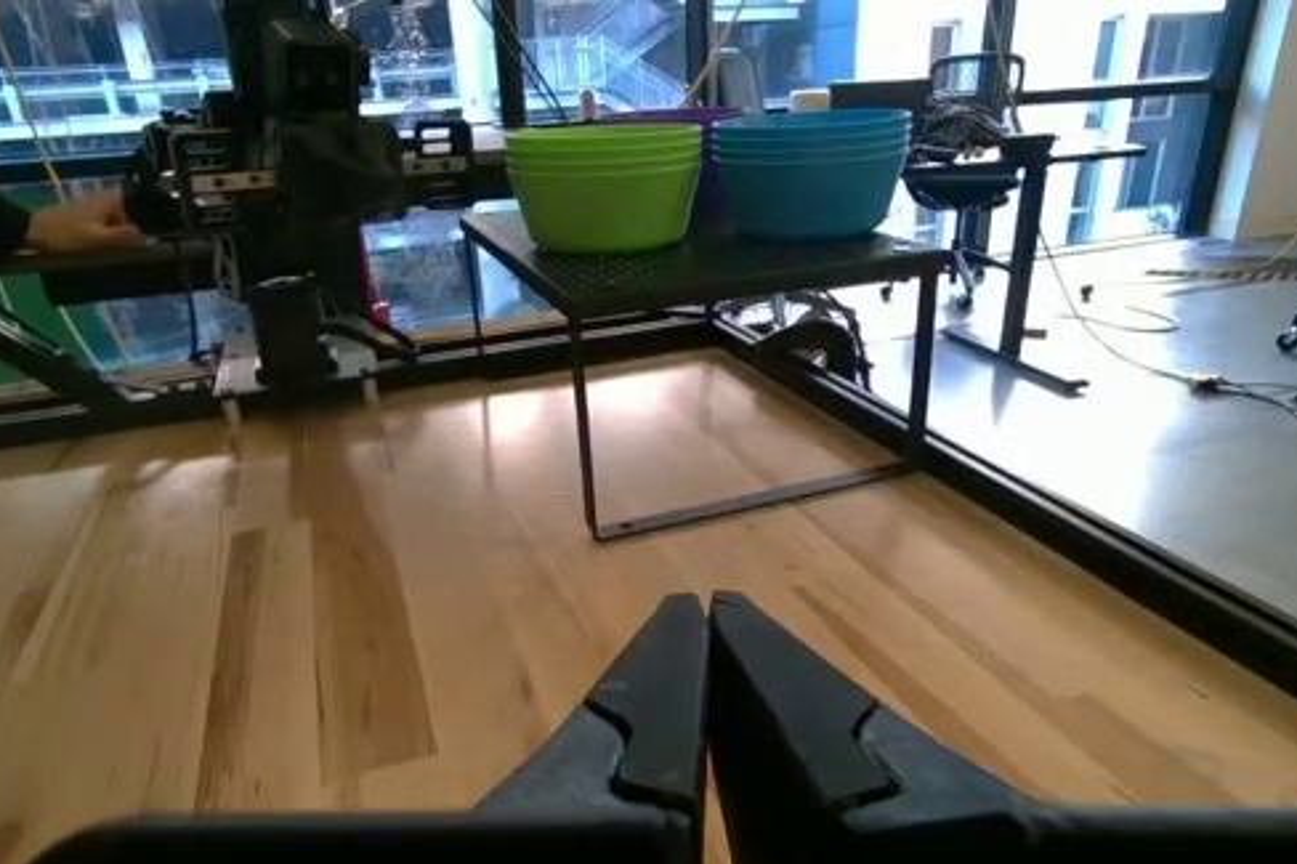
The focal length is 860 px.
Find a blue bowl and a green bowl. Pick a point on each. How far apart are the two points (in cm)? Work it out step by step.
Blue bowl: at (801, 200), depth ≈ 49.8 cm
Green bowl: at (594, 211), depth ≈ 51.9 cm
Difference in the image plane ≈ 12.1 cm
Depth difference = 51.9 - 49.8 = 2.1 cm
Total distance = √(difference in the image plane² + depth difference²) = √(12.1² + 2.1²) = 12.3 cm
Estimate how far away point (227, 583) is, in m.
0.46
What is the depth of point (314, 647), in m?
0.40
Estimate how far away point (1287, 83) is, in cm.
440.2
